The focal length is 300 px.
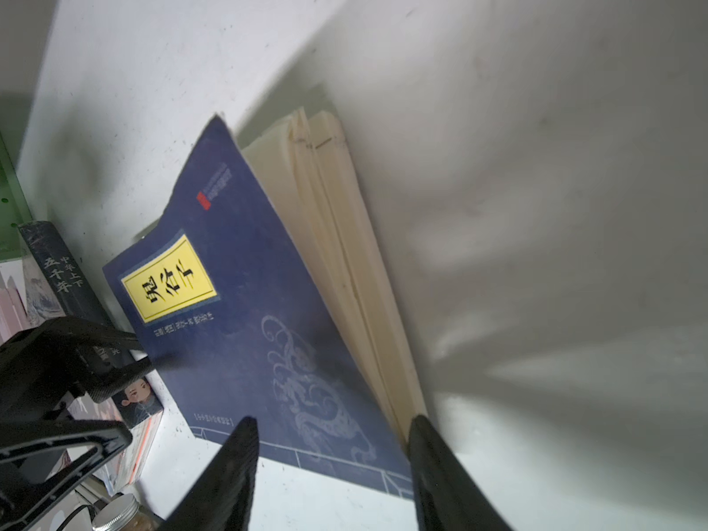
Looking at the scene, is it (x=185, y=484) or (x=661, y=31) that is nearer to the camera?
(x=661, y=31)

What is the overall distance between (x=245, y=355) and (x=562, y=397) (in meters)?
0.116

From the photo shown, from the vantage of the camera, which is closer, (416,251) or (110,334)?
(416,251)

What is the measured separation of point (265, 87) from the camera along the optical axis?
0.369 ft

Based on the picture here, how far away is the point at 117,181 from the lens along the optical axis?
0.193 m

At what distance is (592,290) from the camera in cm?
8.1

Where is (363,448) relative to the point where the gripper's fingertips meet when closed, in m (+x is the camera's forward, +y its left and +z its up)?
(0.015, -0.011, -0.013)

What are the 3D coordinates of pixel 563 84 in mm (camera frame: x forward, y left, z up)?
(73, -49, 40)

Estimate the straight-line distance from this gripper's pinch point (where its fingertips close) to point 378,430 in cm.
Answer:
1.8

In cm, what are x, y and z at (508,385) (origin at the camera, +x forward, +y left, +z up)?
(9.7, -4.8, -3.5)

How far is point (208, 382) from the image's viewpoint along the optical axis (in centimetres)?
16.3

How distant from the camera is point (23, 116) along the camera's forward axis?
0.889ft

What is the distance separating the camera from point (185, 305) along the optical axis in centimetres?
14.5

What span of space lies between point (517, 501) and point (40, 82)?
401mm

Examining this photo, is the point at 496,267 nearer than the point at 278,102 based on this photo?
Yes

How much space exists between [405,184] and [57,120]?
305 millimetres

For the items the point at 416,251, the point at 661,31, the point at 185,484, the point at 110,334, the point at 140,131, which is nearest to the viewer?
the point at 661,31

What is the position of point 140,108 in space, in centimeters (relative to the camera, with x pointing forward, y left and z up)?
(15.8, 12.0, 8.3)

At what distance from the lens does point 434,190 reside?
3.62 inches

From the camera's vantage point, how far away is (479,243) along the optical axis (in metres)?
0.090

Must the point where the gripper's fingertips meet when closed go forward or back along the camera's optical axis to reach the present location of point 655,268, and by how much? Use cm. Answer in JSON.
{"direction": "back", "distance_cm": 2.1}

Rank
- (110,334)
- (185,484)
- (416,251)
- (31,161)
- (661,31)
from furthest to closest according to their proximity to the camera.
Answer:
(31,161), (185,484), (110,334), (416,251), (661,31)

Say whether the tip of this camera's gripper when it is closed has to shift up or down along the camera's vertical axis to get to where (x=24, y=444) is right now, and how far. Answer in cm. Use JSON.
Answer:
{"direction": "down", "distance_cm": 3.1}

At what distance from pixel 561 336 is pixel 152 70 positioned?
20.5 centimetres

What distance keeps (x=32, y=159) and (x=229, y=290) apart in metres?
0.344

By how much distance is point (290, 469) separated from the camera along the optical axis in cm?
17.0
